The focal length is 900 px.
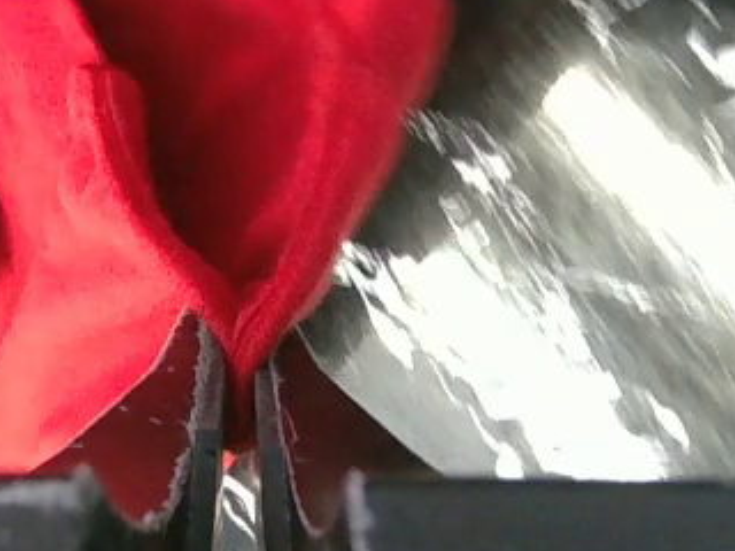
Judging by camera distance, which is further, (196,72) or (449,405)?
(449,405)

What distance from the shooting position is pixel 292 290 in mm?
146

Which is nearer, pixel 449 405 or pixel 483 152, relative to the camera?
pixel 483 152

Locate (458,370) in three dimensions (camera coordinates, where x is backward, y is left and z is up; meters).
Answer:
(-0.244, -0.023, -0.025)

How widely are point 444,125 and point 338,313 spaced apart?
7.0 cm

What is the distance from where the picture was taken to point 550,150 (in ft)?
0.651

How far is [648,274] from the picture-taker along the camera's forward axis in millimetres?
203

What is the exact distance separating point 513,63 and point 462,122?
19mm

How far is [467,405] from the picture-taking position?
0.816 ft

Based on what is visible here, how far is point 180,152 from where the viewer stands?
218 mm

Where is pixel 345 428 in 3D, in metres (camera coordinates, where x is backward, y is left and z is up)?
(-0.095, 0.002, -0.016)

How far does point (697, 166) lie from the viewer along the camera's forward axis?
185 millimetres

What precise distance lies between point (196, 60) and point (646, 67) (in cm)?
10.0

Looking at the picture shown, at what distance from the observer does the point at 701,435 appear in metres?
0.218

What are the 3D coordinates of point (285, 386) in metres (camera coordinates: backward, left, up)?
(-0.110, 0.010, -0.013)

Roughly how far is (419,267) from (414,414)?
0.049 meters

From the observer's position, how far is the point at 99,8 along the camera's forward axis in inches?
8.55

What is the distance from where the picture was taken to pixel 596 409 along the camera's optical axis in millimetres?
228

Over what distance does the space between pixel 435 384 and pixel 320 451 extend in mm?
163

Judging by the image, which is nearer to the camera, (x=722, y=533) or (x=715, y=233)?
(x=722, y=533)

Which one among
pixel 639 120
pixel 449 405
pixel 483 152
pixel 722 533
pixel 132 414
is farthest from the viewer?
pixel 449 405

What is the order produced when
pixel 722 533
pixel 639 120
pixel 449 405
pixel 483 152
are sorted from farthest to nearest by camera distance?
pixel 449 405
pixel 483 152
pixel 639 120
pixel 722 533

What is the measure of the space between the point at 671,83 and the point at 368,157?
2.38 inches
